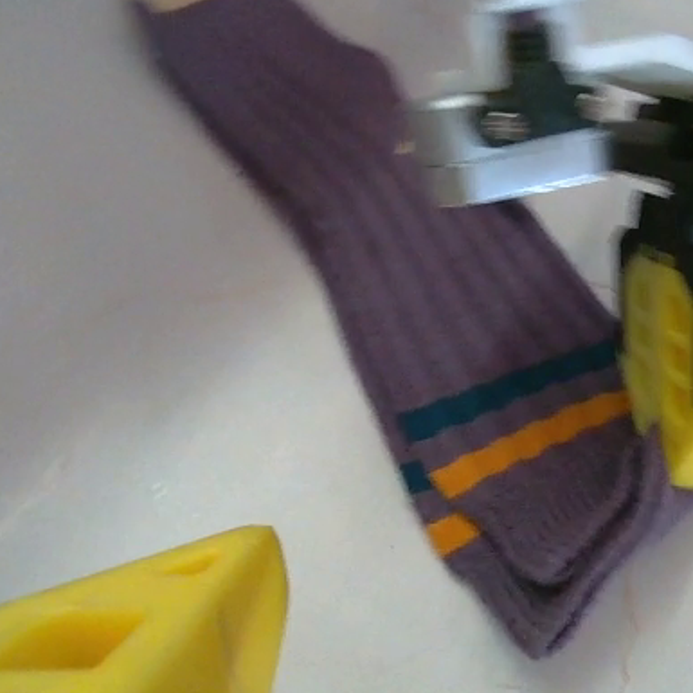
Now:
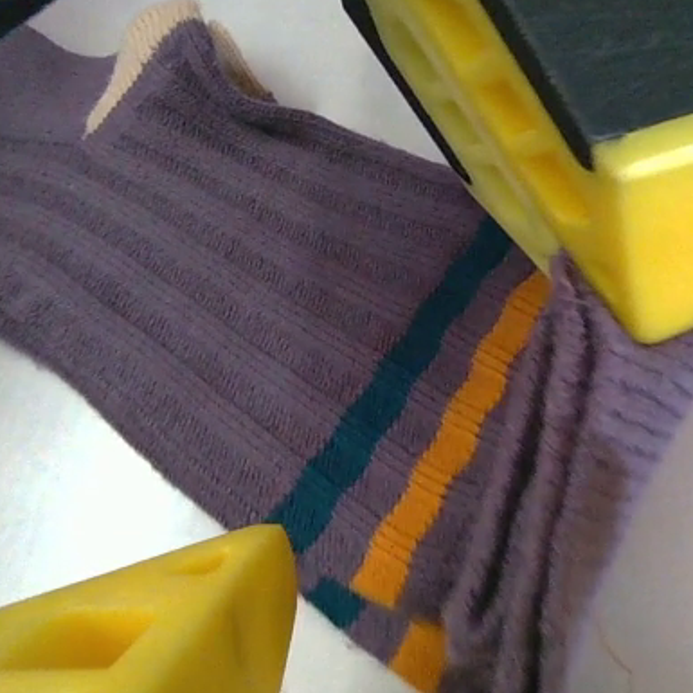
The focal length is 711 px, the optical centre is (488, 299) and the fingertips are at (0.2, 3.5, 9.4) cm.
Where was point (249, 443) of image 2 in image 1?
[412, 368]
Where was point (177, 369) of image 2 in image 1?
[391, 308]
